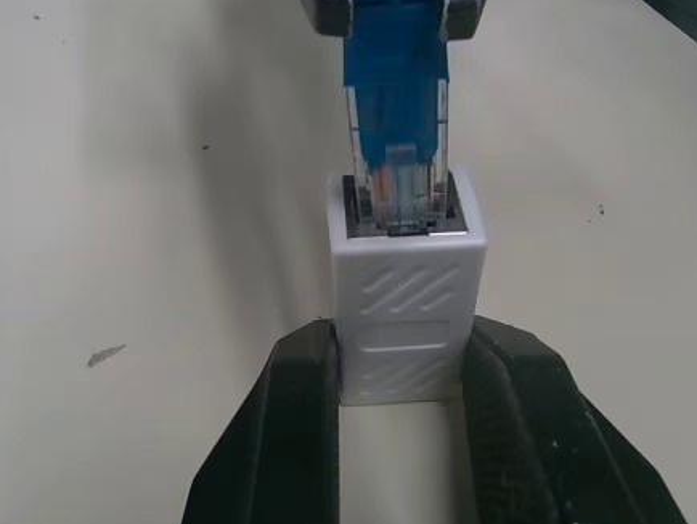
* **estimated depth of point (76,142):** 6.4 inches
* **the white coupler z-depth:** 3.5 inches
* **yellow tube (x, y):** Not found
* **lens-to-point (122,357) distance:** 4.5 inches
